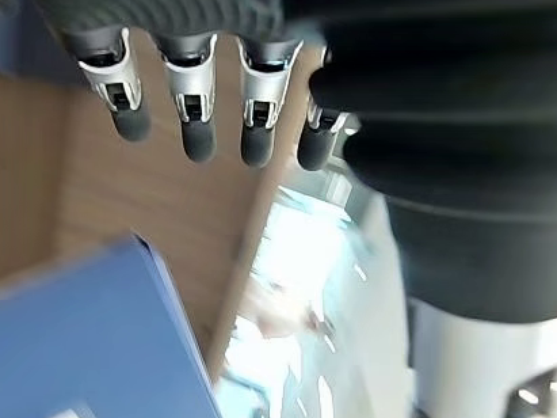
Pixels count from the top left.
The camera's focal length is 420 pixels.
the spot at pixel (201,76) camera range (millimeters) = 169
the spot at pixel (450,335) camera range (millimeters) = 119
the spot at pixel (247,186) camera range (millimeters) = 751
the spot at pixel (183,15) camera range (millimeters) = 78
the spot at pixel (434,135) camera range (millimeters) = 73
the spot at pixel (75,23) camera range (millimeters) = 83
